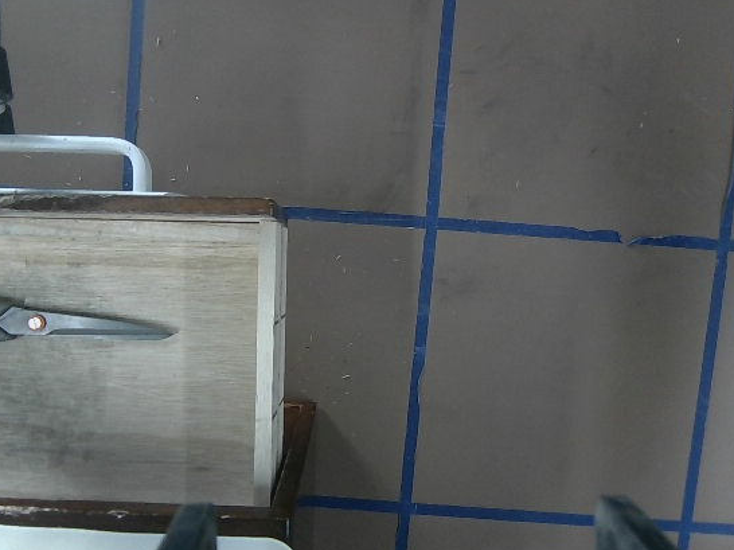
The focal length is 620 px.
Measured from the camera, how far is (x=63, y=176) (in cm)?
49.3

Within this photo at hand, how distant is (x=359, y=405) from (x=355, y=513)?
0.091 metres

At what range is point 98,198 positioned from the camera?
0.324 m

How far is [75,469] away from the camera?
0.364m

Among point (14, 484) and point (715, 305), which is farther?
point (715, 305)

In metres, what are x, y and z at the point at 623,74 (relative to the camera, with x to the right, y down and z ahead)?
(0.201, -0.157, 0.498)

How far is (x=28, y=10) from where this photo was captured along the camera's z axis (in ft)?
1.588

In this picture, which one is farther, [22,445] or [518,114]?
[518,114]

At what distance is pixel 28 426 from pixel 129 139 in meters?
0.237

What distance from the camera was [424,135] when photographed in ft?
1.632

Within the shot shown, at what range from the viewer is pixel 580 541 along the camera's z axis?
1.711 feet

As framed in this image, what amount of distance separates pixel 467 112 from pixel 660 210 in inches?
6.86

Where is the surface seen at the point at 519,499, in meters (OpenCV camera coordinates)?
(0.127, 0.187, 0.518)

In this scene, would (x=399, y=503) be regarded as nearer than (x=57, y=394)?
No

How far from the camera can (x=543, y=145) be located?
500mm

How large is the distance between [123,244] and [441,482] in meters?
0.323

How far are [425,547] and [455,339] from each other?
178 millimetres

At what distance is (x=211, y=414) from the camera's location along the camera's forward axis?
0.374 metres

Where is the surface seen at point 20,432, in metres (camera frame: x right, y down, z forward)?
(-0.204, 0.093, 0.361)

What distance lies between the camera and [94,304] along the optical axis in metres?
0.350

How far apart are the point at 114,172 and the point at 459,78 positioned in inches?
11.09
